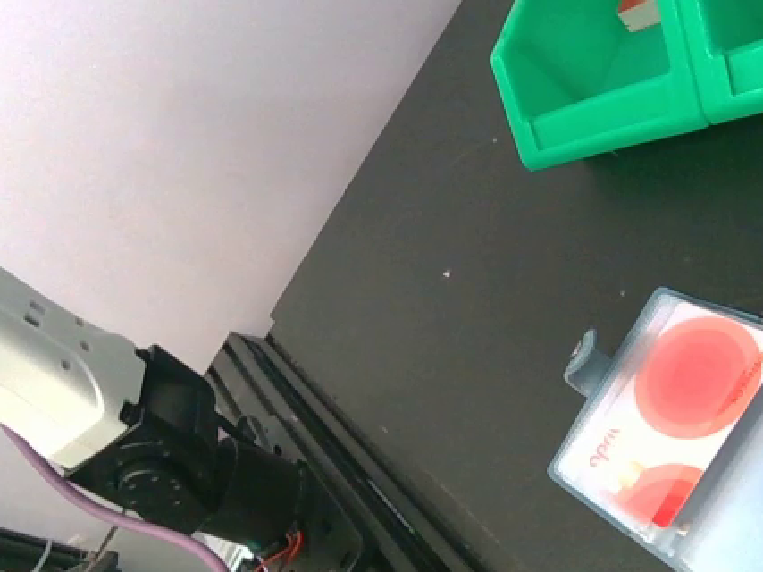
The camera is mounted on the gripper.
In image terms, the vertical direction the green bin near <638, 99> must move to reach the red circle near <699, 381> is down.
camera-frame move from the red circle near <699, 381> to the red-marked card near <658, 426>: 1.5 centimetres to the left, 1.8 centimetres down and 0.5 centimetres forward
